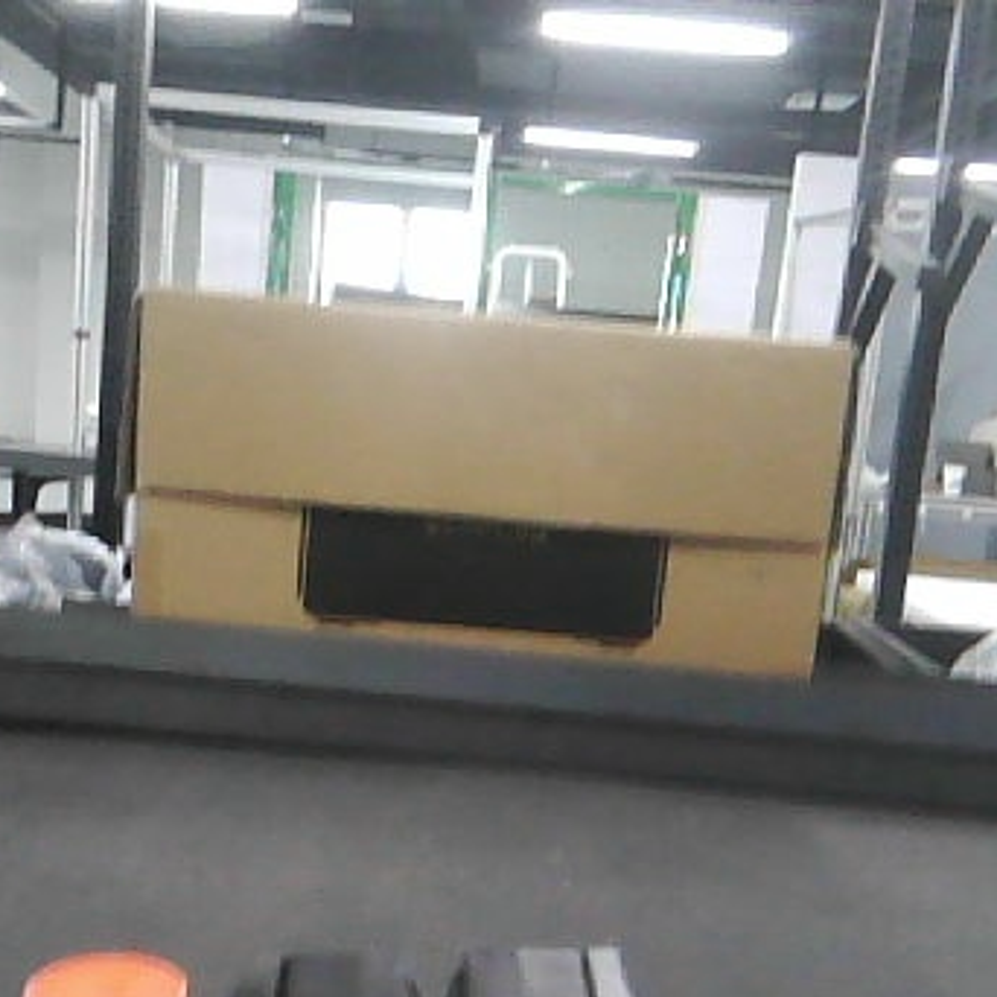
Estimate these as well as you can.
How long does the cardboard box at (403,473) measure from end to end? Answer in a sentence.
It's 18.0 inches long.
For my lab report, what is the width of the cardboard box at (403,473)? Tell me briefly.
Close to 8.2 inches.
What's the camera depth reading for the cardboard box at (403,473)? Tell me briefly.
About 36.6 inches.
